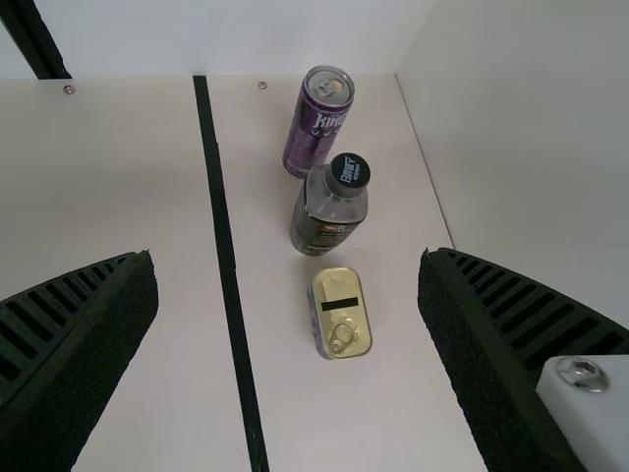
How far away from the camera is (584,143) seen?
13.69 inches

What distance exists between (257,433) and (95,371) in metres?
0.378

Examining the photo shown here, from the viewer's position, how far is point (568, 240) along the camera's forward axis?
1.233 feet

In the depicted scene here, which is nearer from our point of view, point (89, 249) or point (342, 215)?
point (342, 215)

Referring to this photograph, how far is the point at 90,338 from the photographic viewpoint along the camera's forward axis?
0.077 meters

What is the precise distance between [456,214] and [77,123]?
0.516 m

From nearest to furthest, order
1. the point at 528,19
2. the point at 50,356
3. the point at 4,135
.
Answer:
1. the point at 50,356
2. the point at 528,19
3. the point at 4,135

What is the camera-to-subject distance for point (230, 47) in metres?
0.521

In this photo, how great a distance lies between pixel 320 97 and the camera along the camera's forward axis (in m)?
0.397

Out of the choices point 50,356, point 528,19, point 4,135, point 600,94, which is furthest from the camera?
point 4,135

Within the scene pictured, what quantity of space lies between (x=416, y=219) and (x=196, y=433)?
15.02 inches

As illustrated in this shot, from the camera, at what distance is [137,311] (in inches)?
3.89

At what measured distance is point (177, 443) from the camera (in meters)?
0.390

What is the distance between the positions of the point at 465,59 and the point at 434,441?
464 mm

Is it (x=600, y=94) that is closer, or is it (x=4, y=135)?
(x=600, y=94)

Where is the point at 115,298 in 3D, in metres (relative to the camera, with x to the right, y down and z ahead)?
(-0.046, 0.014, 0.088)

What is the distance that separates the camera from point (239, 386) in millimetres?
421

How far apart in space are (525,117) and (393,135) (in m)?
0.217

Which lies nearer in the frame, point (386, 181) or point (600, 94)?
point (600, 94)

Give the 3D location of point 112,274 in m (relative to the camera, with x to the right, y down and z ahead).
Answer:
(-0.050, 0.010, 0.095)

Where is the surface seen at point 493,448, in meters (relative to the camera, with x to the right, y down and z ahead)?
(0.031, 0.038, 0.067)

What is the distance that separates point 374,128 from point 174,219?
32.4 cm

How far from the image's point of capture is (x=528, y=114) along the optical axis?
0.402 metres
